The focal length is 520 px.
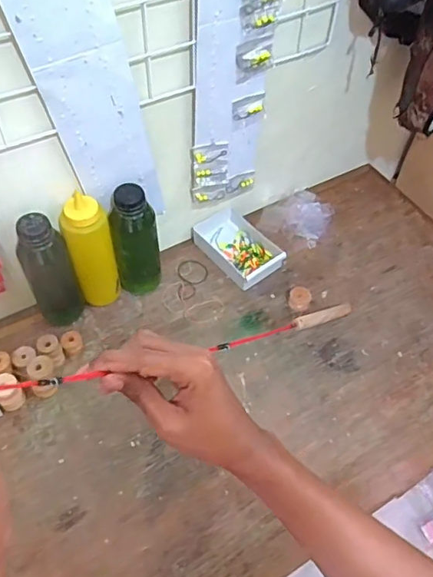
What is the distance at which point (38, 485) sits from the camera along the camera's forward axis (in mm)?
637

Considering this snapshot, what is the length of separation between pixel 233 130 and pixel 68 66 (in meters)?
0.251

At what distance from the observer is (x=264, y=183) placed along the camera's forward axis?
34.39 inches

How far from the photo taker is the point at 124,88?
22.73 inches

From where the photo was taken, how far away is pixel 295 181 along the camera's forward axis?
3.001ft

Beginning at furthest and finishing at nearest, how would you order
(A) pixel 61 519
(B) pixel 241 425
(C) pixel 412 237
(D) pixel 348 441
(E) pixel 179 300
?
(C) pixel 412 237 > (E) pixel 179 300 > (D) pixel 348 441 > (A) pixel 61 519 > (B) pixel 241 425

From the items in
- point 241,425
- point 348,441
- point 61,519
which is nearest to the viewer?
point 241,425

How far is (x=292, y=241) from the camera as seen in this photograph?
2.856ft

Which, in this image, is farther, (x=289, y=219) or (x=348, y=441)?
(x=289, y=219)

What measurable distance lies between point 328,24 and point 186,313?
1.461 feet

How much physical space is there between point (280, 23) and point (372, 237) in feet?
1.270

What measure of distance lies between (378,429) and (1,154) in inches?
22.63

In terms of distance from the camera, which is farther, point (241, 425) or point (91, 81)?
point (91, 81)

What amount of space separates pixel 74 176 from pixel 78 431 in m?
0.324

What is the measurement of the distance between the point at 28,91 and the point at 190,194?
0.304 meters

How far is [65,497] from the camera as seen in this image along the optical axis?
2.075 ft

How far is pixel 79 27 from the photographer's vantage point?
504mm

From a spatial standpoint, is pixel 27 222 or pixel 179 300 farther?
pixel 179 300

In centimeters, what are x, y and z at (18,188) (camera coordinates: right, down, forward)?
(-24.0, -12.1, 63.5)

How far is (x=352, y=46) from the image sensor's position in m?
0.744

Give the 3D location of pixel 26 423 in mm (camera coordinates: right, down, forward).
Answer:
(-249, 177, 687)

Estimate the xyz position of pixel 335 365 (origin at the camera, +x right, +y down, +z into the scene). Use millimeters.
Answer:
(171, 111, 747)

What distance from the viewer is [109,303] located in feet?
2.606
